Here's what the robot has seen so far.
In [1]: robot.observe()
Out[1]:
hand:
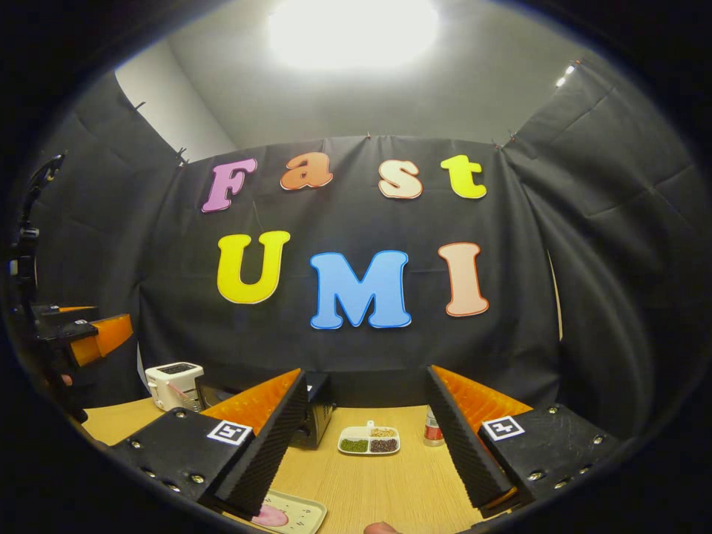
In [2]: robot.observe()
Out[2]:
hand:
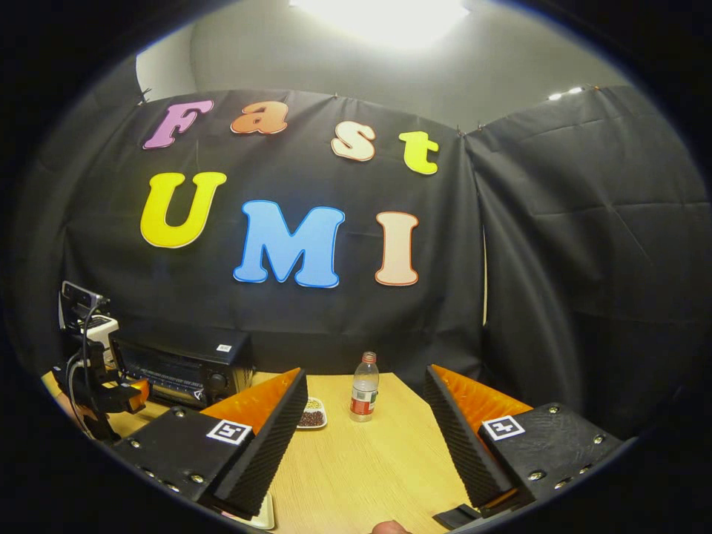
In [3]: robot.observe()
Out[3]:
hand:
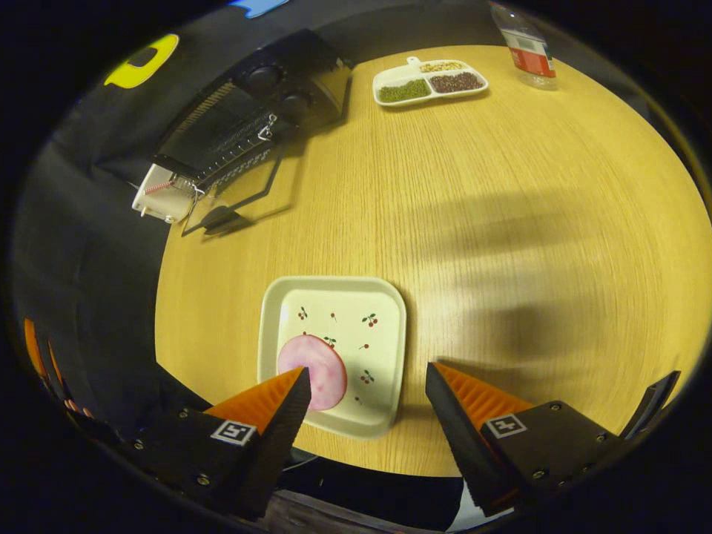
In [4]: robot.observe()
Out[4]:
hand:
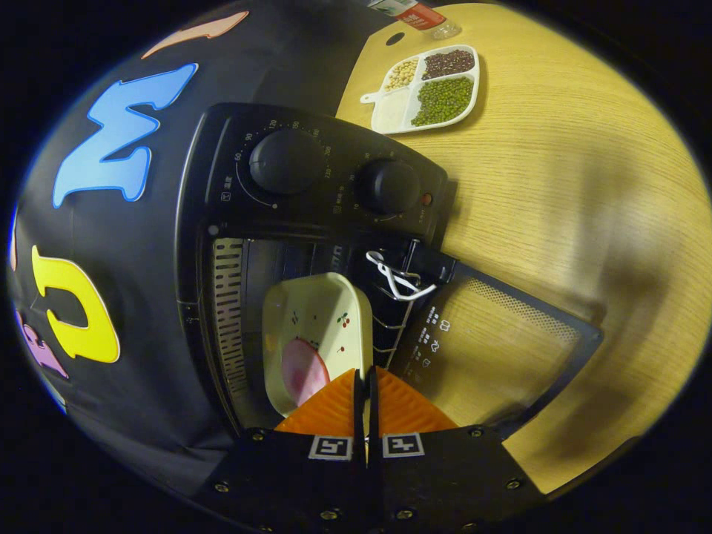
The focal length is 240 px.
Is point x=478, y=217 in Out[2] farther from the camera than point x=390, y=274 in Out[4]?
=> yes
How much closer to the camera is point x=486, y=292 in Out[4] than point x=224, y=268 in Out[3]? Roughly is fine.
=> 17cm
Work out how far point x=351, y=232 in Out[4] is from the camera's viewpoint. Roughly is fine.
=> 15cm
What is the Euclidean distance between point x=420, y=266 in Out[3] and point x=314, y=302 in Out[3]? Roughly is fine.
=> 11cm
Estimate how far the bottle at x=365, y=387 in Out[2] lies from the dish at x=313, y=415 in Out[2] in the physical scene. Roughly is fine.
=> 16cm
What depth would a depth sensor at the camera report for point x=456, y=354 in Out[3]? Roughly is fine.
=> 16cm
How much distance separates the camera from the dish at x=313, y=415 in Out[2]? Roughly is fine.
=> 46cm
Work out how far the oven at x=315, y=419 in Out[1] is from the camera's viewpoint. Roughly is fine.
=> 43cm
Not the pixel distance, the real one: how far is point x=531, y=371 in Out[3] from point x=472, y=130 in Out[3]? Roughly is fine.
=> 27cm
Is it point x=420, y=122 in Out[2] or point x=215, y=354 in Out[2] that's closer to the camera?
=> point x=215, y=354 in Out[2]
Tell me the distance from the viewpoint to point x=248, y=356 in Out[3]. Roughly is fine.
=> 26cm
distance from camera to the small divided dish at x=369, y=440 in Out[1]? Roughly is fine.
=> 46cm
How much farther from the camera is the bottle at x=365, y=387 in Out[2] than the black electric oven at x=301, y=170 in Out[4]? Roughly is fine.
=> 36cm
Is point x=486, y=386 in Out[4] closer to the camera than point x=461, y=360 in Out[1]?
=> yes
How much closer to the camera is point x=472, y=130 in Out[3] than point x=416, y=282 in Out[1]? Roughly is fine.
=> 59cm
